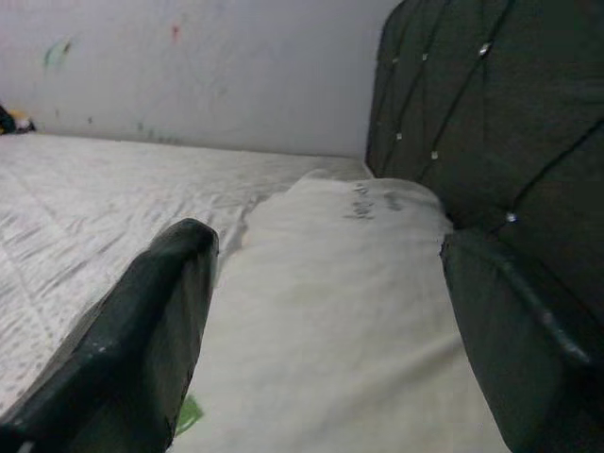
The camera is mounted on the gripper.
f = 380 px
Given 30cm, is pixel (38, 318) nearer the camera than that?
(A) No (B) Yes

(A)

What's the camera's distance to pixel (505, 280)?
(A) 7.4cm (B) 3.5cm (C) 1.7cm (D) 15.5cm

(A)

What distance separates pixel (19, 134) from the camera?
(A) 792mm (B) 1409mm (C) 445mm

(B)

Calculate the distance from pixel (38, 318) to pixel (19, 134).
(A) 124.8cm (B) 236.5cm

(A)

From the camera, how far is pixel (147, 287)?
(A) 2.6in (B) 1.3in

(A)

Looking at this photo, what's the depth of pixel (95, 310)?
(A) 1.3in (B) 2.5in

(B)

